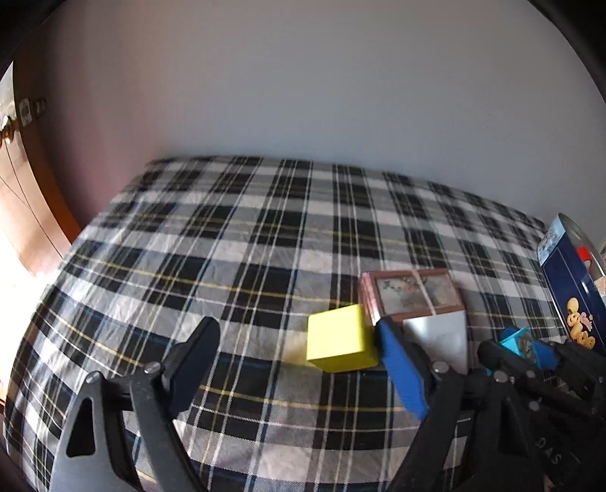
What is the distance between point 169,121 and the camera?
269 mm

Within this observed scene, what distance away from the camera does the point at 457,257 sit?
18.5 centimetres

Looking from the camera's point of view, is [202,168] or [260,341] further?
[202,168]

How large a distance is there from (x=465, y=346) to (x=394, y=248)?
11.0 centimetres

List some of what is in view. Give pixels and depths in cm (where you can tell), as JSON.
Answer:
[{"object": "white block", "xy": [439, 335], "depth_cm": 10.0}, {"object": "pink framed box", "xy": [410, 297], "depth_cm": 13.4}, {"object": "yellow cube", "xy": [338, 339], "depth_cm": 10.1}, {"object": "plaid bedcover", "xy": [265, 242], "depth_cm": 18.8}, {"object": "wooden door", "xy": [23, 212]}]

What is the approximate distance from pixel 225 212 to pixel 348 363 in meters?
0.172

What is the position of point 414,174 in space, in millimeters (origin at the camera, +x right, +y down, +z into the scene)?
(171, -122, 289)

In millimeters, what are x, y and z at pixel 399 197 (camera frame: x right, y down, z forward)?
(121, -72, 248)

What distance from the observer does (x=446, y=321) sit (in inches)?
4.01

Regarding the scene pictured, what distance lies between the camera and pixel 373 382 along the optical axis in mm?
115

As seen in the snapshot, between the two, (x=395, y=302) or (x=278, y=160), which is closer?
(x=395, y=302)

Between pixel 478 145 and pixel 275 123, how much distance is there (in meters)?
0.296

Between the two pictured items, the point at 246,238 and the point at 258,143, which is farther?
the point at 258,143

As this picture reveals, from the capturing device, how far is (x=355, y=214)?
0.718ft

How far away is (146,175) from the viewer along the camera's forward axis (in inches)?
10.81

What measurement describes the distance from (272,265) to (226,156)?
21.2cm

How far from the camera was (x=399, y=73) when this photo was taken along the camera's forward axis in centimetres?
19.4

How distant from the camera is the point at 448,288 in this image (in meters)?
0.139
